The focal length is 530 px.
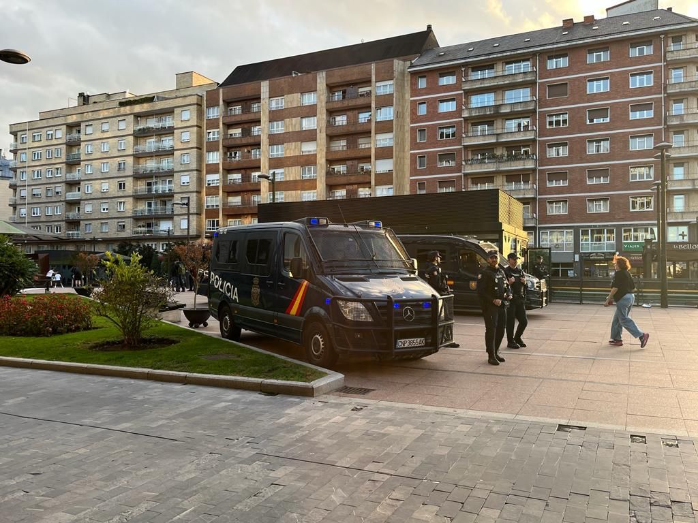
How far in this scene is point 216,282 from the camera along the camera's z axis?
11820 mm

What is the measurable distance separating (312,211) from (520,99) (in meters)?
33.1

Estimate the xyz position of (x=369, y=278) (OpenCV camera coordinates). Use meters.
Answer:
(0.32, 0.26, 8.23)

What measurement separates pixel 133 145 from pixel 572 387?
7282 cm

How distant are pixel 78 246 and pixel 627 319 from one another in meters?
75.5

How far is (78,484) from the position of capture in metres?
3.82

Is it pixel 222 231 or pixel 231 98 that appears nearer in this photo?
pixel 222 231

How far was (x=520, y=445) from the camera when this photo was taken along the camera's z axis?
461 cm

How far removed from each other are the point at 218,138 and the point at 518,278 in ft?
193

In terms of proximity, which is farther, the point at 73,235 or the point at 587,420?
the point at 73,235

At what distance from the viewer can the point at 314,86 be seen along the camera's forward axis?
57.3m

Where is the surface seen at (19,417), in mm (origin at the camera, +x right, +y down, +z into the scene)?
(-3476, 1650, 5641)

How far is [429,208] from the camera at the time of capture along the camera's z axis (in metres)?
23.5

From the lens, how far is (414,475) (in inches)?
156

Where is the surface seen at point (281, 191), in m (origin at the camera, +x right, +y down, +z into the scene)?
(-7.48, -7.70, 58.97)

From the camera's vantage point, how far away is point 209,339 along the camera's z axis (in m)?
10.6

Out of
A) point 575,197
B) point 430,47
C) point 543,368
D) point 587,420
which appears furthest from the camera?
point 430,47

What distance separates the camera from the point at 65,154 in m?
75.2

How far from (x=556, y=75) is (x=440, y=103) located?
35.9ft

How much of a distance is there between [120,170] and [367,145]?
35.7 meters

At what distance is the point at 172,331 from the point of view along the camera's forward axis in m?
11.9

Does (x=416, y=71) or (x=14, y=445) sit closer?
(x=14, y=445)

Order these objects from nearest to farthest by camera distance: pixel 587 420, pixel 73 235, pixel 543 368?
pixel 587 420, pixel 543 368, pixel 73 235
